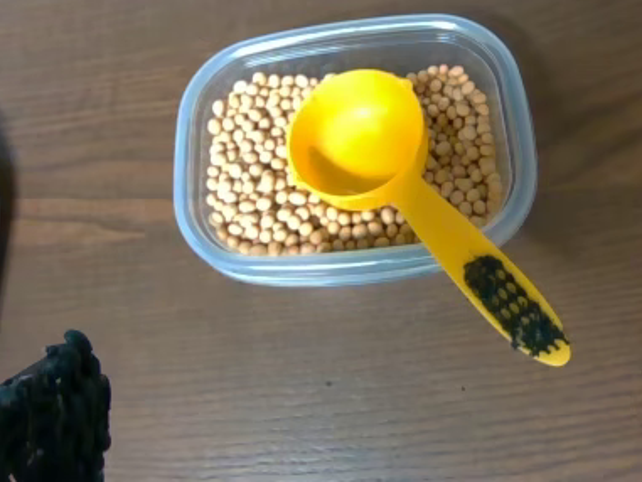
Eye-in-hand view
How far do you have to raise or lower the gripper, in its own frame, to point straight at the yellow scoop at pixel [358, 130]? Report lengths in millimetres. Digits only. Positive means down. 21
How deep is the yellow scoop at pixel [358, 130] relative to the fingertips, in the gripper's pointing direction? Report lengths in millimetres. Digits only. 183
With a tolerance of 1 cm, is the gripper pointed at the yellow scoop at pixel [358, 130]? No.
